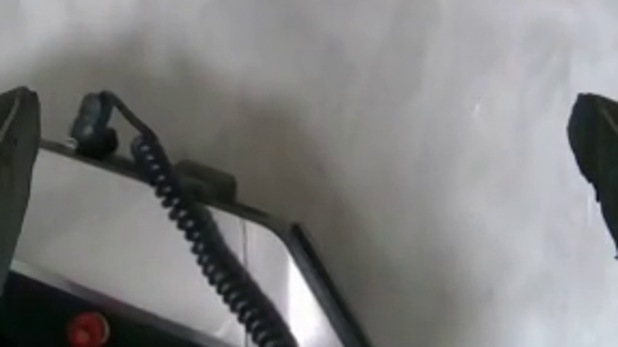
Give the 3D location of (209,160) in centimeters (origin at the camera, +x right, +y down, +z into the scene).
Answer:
(-10.2, -1.4, 72.0)

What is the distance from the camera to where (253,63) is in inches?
27.83

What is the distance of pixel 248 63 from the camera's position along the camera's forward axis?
2.322 ft

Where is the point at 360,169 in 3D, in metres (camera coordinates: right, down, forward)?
(0.049, -0.006, 0.695)

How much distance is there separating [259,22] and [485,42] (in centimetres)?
21.9

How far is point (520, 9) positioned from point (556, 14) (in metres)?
0.032

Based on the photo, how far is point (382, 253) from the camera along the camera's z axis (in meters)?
0.696

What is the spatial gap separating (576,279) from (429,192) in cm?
15.0

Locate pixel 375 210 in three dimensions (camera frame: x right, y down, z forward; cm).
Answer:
(6.3, 3.4, 69.5)

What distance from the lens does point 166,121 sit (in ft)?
2.380

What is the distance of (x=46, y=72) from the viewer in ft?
2.459

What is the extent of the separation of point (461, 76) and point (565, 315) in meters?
0.237

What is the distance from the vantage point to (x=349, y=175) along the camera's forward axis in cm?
69.7

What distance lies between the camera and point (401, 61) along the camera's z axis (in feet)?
2.235

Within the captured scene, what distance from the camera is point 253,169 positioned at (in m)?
0.713

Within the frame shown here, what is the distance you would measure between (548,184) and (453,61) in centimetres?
14.1

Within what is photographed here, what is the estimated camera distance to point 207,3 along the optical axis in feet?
2.339
